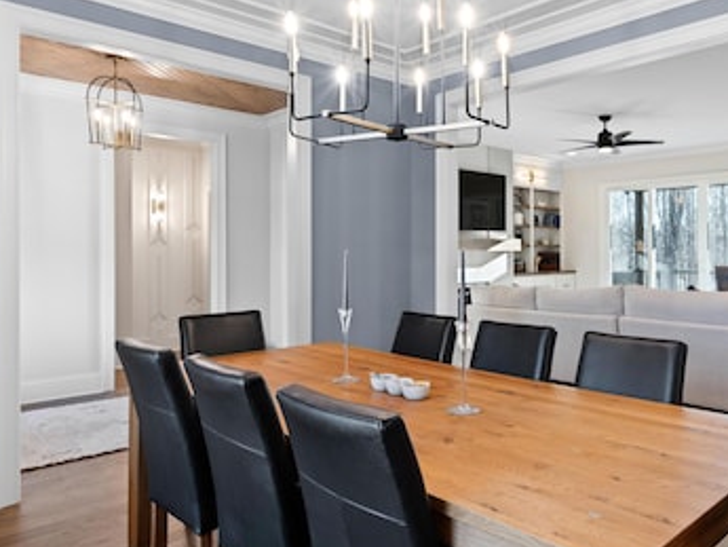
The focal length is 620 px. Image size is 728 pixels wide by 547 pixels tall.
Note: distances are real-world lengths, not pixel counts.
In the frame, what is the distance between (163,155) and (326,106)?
293 cm

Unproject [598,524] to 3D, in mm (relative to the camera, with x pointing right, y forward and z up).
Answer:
(422, 1077, -452)

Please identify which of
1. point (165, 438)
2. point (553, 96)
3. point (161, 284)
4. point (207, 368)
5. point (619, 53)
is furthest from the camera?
point (161, 284)

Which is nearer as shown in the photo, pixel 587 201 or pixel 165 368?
pixel 165 368

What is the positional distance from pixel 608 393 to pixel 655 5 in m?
2.16

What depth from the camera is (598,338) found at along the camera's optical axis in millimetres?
2255

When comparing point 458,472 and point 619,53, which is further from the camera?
point 619,53

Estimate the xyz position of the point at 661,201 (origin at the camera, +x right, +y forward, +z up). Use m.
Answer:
(4.27, 8.25, 1.02)

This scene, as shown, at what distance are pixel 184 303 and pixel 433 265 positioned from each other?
11.0 ft

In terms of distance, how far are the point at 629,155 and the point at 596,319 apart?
4.75 metres

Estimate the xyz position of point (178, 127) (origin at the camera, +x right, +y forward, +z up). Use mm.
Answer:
(-1554, 5767, 1279)

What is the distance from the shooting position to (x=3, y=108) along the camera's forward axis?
10.7 feet

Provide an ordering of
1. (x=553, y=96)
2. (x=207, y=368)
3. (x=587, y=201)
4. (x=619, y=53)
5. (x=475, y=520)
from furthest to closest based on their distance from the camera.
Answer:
(x=587, y=201), (x=553, y=96), (x=619, y=53), (x=207, y=368), (x=475, y=520)

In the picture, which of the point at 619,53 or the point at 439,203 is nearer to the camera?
the point at 619,53

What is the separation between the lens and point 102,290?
5.70 m

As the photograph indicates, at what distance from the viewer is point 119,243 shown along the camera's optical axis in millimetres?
6423

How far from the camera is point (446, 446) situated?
158cm

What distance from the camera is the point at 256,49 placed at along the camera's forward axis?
394 cm

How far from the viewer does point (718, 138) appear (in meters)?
6.88

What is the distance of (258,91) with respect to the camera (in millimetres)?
5217

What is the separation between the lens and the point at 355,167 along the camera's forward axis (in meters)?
4.32

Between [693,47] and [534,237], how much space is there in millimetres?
6487

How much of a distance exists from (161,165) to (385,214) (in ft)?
10.3
